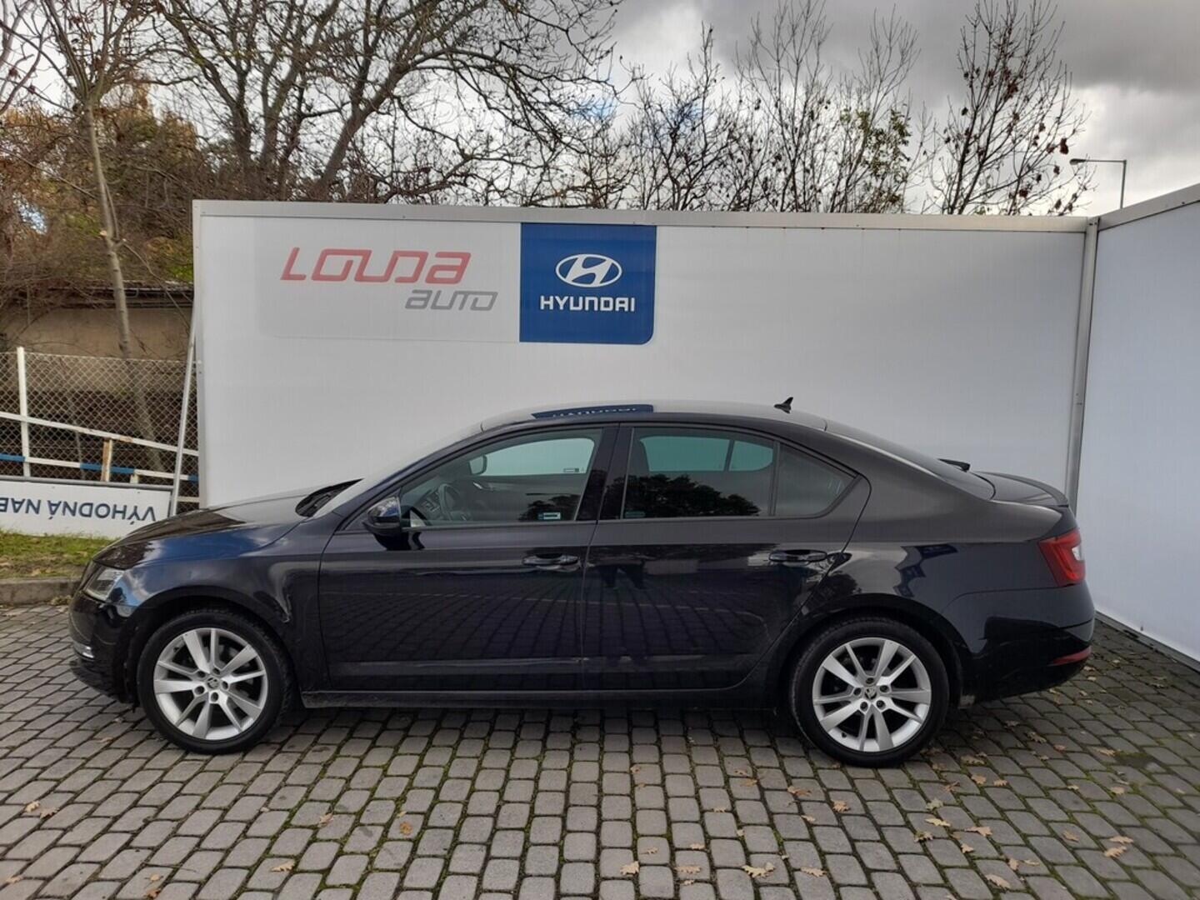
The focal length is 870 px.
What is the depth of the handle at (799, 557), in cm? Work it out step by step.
Endpoints: (768, 556), (830, 556)
Actual span ≈ 24.8 cm
Apparent span = 830 - 768 = 62 px
Depth = focal length · actual span / apparent span = 870 · 24.8 / 62 = 348.0 cm
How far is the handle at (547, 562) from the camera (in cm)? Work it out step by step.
Endpoints: (521, 562), (580, 562)
Actual span ≈ 23.6 cm
Apparent span = 580 - 521 = 59 px
Depth = focal length · actual span / apparent span = 870 · 23.6 / 59 = 348.0 cm
